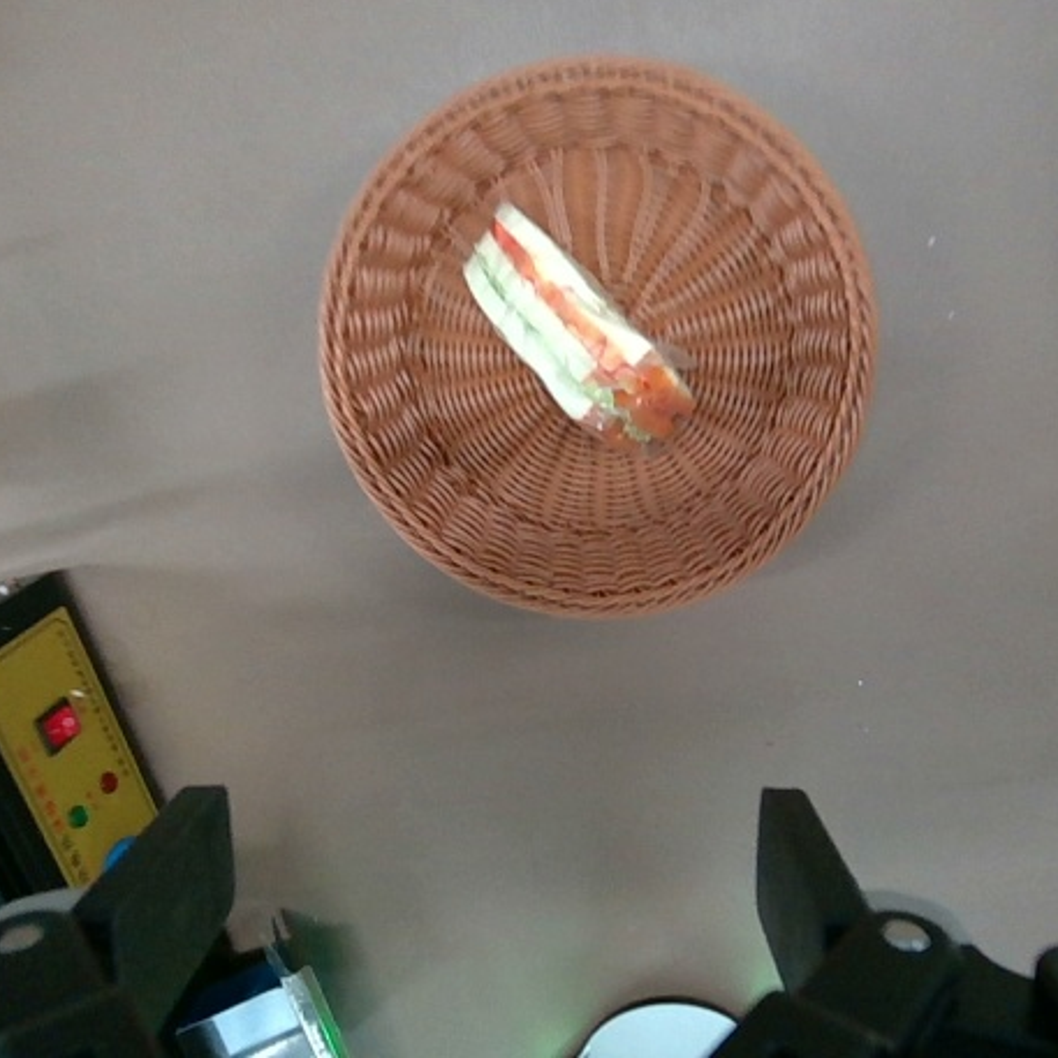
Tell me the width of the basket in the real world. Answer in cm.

Around 29.0 centimetres, I'd say.

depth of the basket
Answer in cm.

About 49.0 centimetres.

